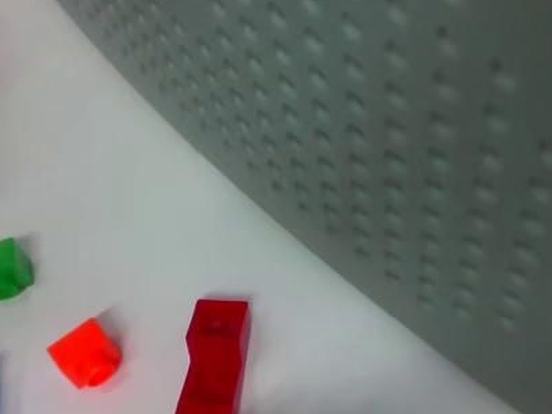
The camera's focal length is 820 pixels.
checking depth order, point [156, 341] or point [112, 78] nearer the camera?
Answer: point [156, 341]
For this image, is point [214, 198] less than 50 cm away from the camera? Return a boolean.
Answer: true
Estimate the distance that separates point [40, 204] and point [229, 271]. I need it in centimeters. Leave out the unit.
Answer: 7.2
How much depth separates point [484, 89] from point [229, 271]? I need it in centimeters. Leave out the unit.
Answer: 13.0
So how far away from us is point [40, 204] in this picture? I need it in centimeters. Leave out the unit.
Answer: 28.2
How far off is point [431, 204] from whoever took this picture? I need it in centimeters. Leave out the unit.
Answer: 16.5
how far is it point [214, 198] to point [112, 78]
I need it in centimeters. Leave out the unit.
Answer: 6.8
